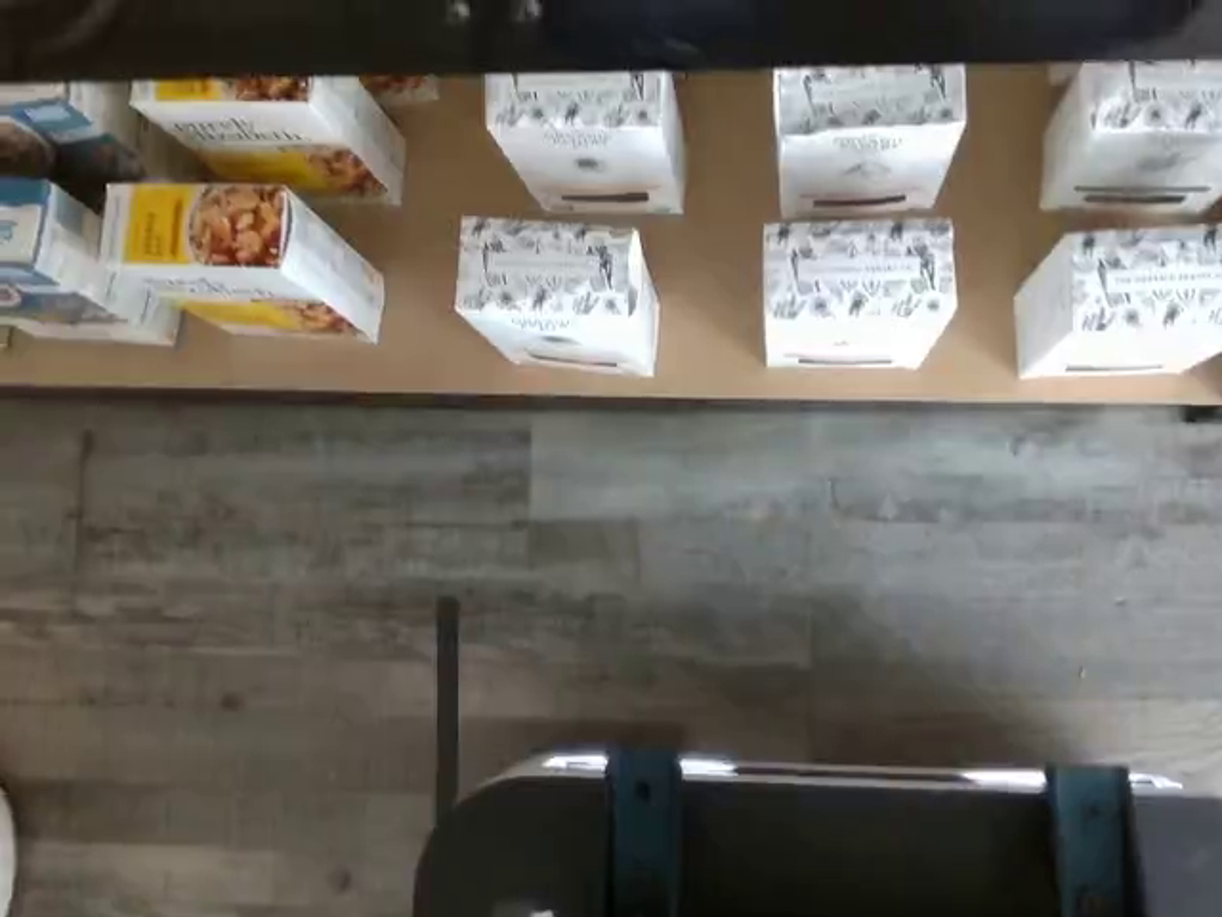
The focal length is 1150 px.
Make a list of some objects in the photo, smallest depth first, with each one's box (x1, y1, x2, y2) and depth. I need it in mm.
- white patterned box: [1016, 225, 1222, 378]; 729 mm
- white patterned box: [764, 220, 957, 369]; 750 mm
- white patterned box: [1041, 61, 1222, 214]; 757 mm
- white patterned box: [456, 218, 659, 376]; 778 mm
- white patterned box: [773, 65, 966, 218]; 784 mm
- yellow white cereal box: [101, 183, 384, 342]; 789 mm
- white patterned box: [485, 71, 685, 214]; 830 mm
- blue white food box: [0, 178, 179, 346]; 839 mm
- yellow white cereal box: [132, 76, 405, 204]; 857 mm
- blue white food box: [0, 82, 200, 210]; 862 mm
- yellow white cereal box: [361, 75, 439, 111]; 990 mm

